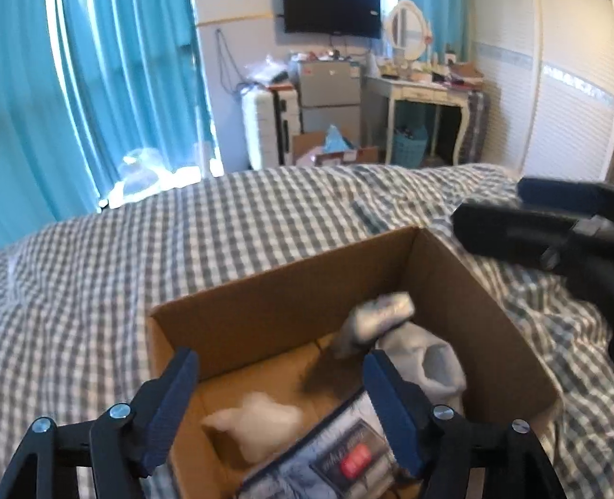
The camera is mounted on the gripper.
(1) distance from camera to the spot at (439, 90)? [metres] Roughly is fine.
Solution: Looks like 1.70 m.
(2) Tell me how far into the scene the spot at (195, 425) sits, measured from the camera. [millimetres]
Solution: Close to 161 mm.
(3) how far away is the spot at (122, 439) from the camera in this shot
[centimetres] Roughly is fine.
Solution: 5 cm.
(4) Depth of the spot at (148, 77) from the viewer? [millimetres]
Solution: The spot at (148, 77) sits about 1495 mm away.
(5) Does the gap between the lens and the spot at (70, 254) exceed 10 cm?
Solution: yes
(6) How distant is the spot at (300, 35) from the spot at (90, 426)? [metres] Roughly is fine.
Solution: That's roughly 2.17 m.
